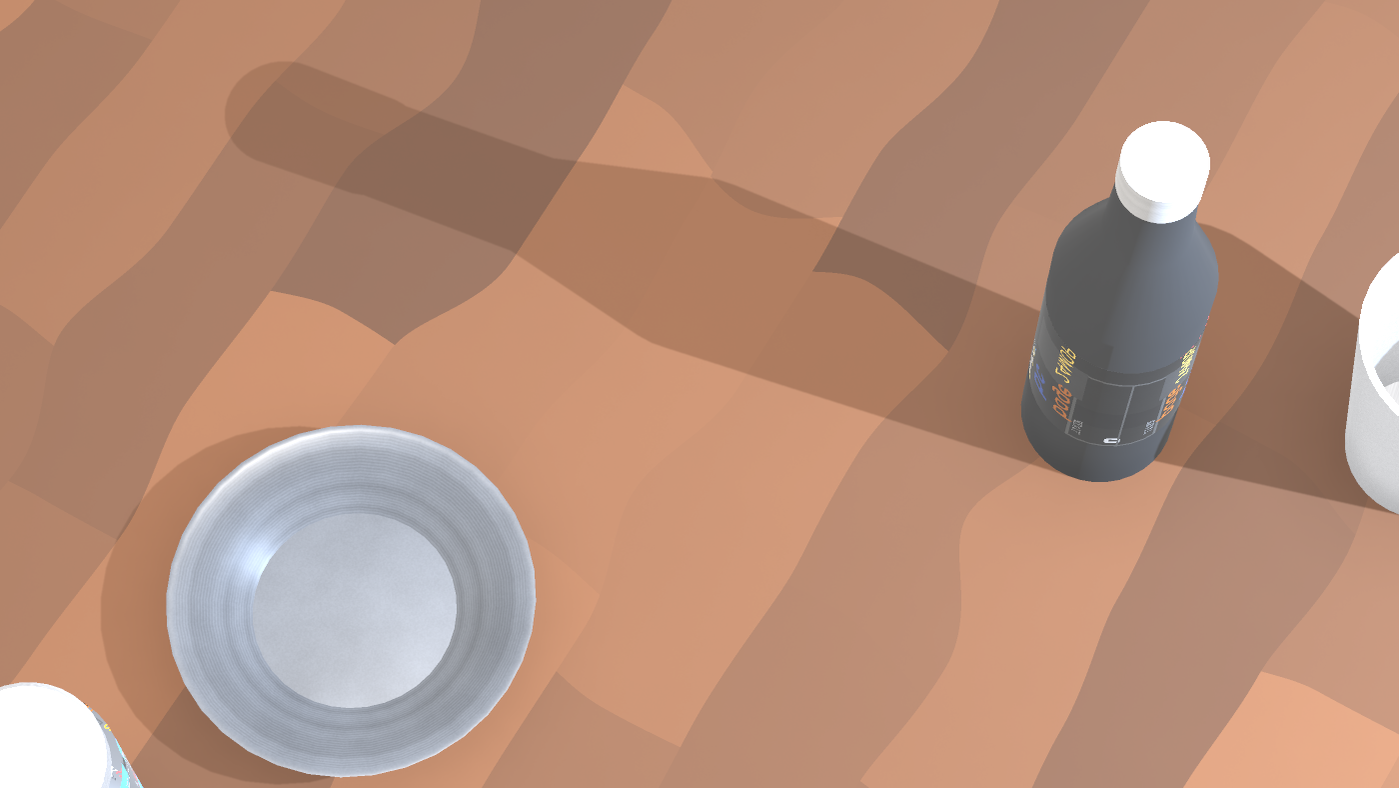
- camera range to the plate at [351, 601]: 5 ft.
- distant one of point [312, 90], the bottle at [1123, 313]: Point [312, 90].
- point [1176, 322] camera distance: 4 ft.
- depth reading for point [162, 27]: 5 ft.
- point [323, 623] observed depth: 5 ft.
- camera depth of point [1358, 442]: 5 ft.
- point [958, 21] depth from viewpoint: 5 ft.
